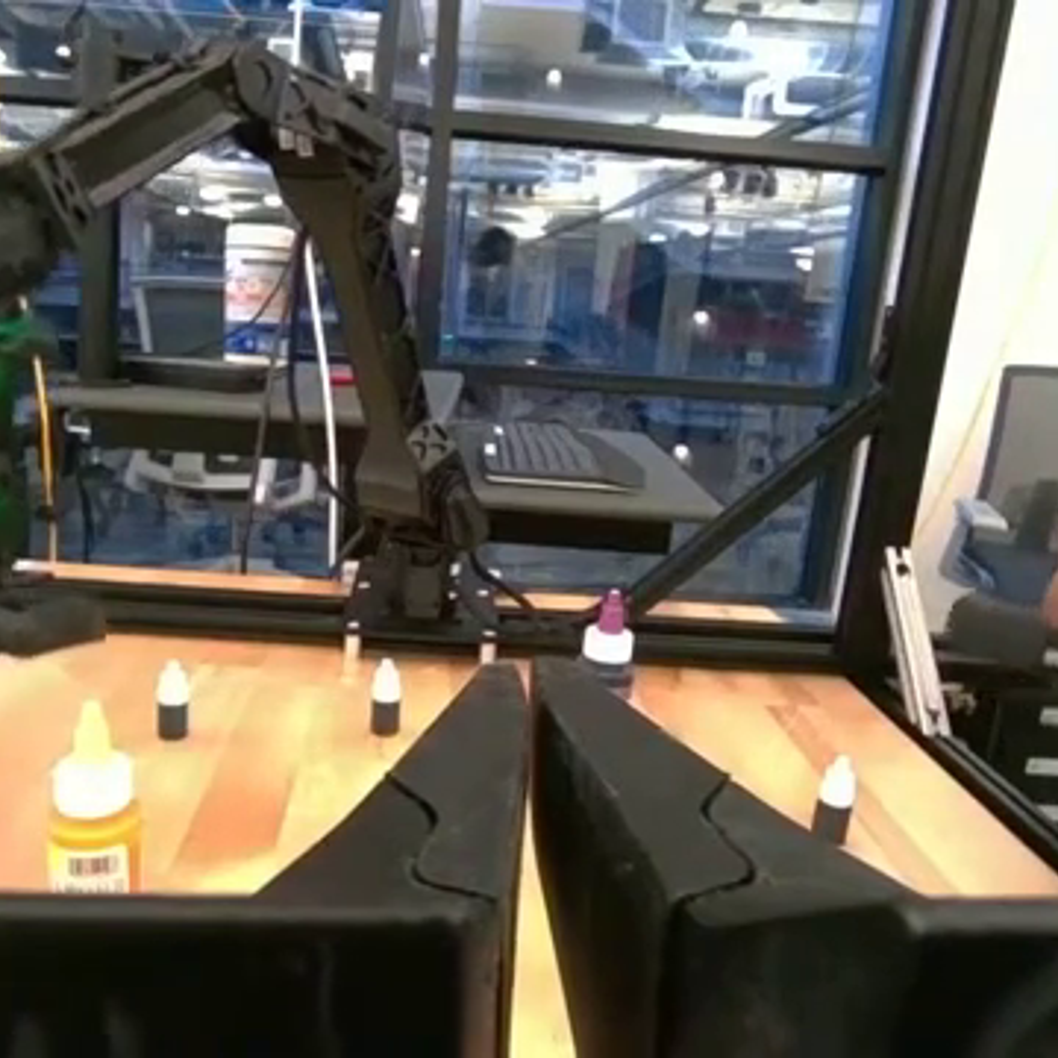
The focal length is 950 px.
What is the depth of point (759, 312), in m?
3.260
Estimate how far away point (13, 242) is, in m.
0.416
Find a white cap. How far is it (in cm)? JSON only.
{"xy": [386, 689], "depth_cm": 63.3}
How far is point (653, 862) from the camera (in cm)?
6.4
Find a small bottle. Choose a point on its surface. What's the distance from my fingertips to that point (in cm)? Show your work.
Where the fingertips would meet: at (532, 704), depth ≈ 11.0 cm
Small bottle: at (92, 780), depth ≈ 35.4 cm
Forward = object depth - fingertip depth = 35.4 - 11.0 = 24.4 cm
Right of the fingertips ≈ -14.1 cm
Down from the fingertips ≈ 7.1 cm
Straight-line distance = √(forward² + right² + down²) = √(24.4² + (-14.1)² + 7.1²) = 29.1 cm
